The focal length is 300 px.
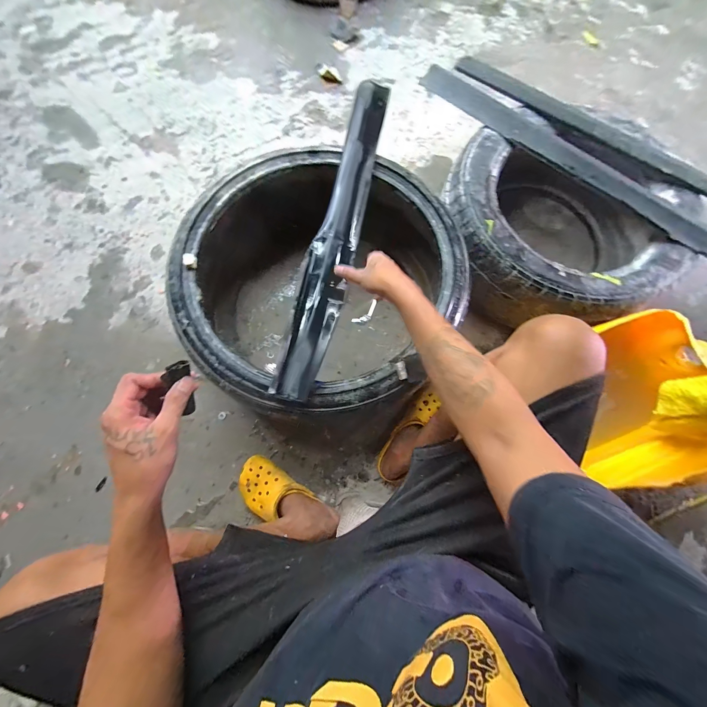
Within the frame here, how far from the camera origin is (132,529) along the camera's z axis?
297 mm

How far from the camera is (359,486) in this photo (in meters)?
0.725

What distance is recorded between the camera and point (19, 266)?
2.876ft

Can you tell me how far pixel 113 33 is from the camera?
45.45 inches

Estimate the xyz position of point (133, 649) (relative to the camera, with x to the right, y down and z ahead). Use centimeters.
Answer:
(-21.3, 28.7, 29.0)

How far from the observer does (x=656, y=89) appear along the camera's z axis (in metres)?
1.137

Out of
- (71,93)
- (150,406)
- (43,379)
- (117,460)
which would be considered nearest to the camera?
(117,460)

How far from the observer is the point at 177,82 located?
3.596ft

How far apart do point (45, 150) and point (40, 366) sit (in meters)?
0.752

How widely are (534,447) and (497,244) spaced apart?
0.542 m

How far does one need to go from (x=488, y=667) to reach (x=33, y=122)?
172.6cm

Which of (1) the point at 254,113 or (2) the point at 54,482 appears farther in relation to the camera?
(1) the point at 254,113

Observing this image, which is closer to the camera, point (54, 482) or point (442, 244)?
point (442, 244)

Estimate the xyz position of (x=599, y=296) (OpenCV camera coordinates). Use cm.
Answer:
(53.1, -12.3, 64.6)

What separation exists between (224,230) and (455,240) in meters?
0.615

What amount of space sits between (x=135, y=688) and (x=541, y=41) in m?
1.967

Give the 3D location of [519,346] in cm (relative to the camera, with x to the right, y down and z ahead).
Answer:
(22.9, -0.9, 41.2)

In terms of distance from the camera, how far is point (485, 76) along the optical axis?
0.795m

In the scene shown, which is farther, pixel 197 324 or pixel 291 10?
pixel 291 10

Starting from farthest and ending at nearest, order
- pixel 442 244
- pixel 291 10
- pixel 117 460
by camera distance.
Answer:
1. pixel 291 10
2. pixel 442 244
3. pixel 117 460

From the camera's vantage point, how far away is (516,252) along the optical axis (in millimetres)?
665

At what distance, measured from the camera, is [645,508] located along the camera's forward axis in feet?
2.383

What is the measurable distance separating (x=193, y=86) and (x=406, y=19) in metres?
0.868
